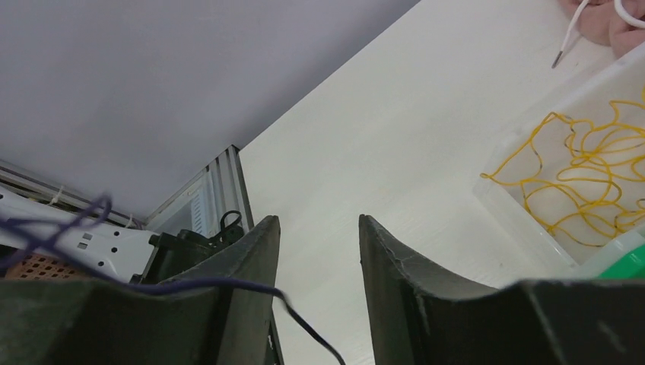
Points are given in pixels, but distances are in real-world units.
How long would a straight line from the spot at [265, 177] to the spot at [191, 33] be? No need to be exact.
=> In the real scene, the spot at [265, 177] and the spot at [191, 33] are separated by 26 cm, point to point.
For this image, is the camera closer to the spot at [191, 33] or not, when compared with the spot at [123, 188]? True or false?
=> True.
I'd like to know which is nearer the camera: the spot at [366, 143] or the spot at [334, 38].
=> Between the spot at [366, 143] and the spot at [334, 38], the lens is nearest to the spot at [366, 143].
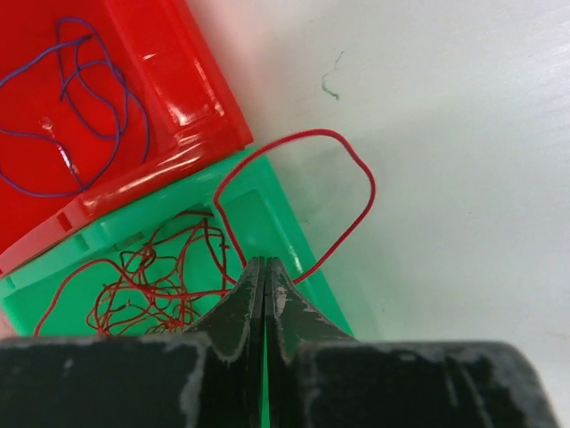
How long would a straight line from the spot at [46, 117] to the spot at [404, 324] be? No need to be exact.
=> In the real scene, the spot at [46, 117] and the spot at [404, 324] are separated by 24 cm, point to point.
For this image, is the camera closer to the spot at [404, 324] or not, when compared with the spot at [510, 267]? True or false?
=> False.
I'd like to know which is nearer the camera: the spot at [46, 117] or the spot at [317, 291].
=> Between the spot at [46, 117] and the spot at [317, 291], the lens is nearest to the spot at [317, 291].
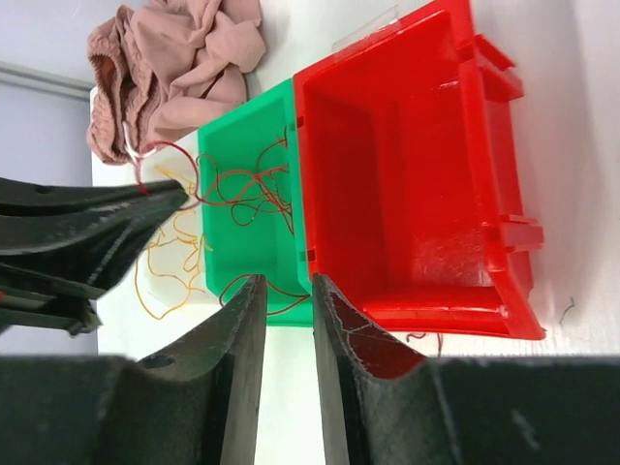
How long would a straight line from the spot at [173, 314] to the spot at [616, 36] be? No need to be exact.
=> In the real scene, the spot at [173, 314] and the spot at [616, 36] are separated by 51 cm, point to point.
For this image, is the camera closer to the spot at [303, 47] or not, when compared with the spot at [616, 36]? True or false?
=> False.
I'd like to know which is nearer the camera: the spot at [185, 325] or the spot at [237, 62].
=> Between the spot at [185, 325] and the spot at [237, 62], the lens is nearest to the spot at [237, 62].
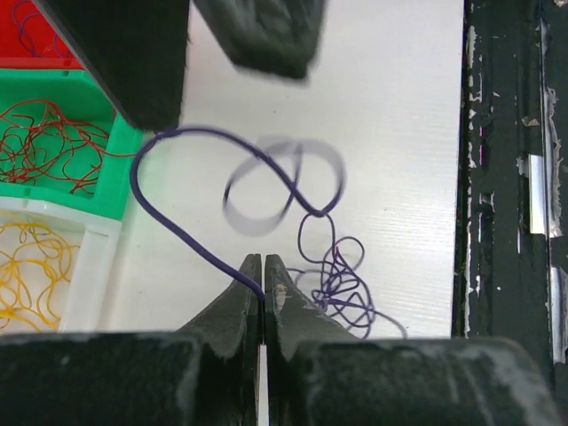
How long would a straight line from the spot at [68, 244] to the spot at [131, 140] be? No need to be exact.
=> In the real scene, the spot at [68, 244] and the spot at [131, 140] are separated by 12 cm, point to point.
I'd like to know which is nearer the camera: the spot at [331, 78] or the spot at [549, 258].
=> Between the spot at [331, 78] and the spot at [549, 258], the lens is nearest to the spot at [549, 258].
